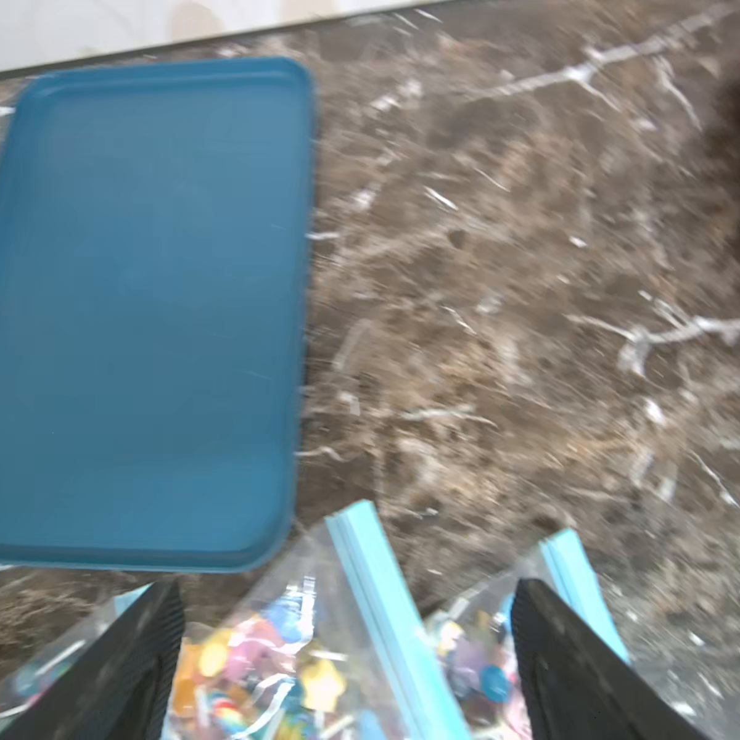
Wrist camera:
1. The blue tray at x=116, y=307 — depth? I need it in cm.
31.2 cm.
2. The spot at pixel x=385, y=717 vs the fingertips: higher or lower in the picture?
Lower.
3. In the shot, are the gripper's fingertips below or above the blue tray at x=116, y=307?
Below.
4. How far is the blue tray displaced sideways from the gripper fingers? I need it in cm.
17.1 cm to the left.
